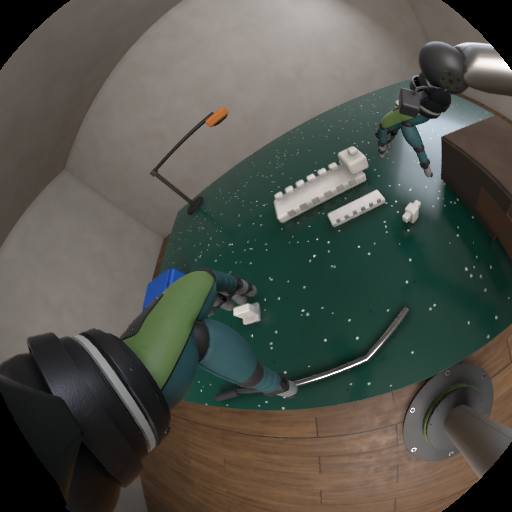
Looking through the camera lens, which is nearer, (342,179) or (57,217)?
(342,179)

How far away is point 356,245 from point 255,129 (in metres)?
2.408

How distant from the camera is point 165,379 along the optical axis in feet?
0.189

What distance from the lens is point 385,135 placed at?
0.248 m

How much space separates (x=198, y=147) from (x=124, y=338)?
2.788m

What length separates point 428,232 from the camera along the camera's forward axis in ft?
0.962

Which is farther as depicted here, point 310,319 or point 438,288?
point 310,319

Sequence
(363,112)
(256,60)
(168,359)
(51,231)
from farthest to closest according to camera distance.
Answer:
(51,231)
(256,60)
(363,112)
(168,359)

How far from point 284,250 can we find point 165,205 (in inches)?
121.94

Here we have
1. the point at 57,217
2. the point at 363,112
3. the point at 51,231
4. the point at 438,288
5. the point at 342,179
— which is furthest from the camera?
the point at 57,217

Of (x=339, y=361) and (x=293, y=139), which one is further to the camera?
(x=293, y=139)

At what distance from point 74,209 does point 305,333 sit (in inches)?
142.29

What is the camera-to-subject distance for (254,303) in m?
0.485

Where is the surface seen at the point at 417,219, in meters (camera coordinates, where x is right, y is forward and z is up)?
(0.370, 0.321, 0.084)

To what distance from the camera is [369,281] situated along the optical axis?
34.4cm

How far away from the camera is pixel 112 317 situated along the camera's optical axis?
2136 millimetres

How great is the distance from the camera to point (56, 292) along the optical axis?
1.493 m

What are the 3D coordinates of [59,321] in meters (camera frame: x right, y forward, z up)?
(-2.520, 1.398, -0.840)

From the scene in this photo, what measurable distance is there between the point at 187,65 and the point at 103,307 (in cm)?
338.0

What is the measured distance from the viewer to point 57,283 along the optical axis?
5.066 feet

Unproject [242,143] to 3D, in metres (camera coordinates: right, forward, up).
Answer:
(-0.185, 2.293, 1.539)

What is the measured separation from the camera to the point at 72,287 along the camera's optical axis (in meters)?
1.740

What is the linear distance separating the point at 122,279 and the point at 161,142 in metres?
2.172
